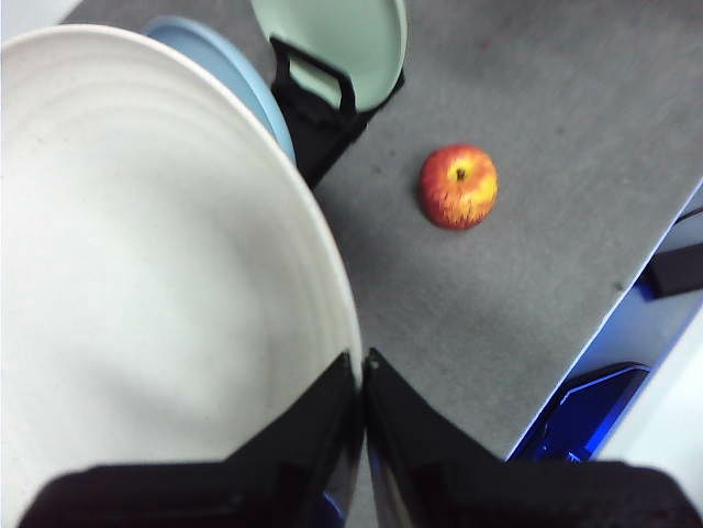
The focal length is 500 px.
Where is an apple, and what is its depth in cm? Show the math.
Pixel: (459, 186)
Edges: (459, 144), (459, 229)
Size in pixels = 229 - 144 = 85 px
Physical size ~ 7.8 cm
Depth = focal length * physical size / size in pixels = 500 * 7.8 / 85 = 45.9 cm
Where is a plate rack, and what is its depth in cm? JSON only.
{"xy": [319, 121], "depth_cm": 52.9}
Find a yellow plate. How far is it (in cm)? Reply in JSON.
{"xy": [143, 252], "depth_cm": 18.2}
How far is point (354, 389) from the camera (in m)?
0.113
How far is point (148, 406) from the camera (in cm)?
18.6
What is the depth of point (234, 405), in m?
0.176
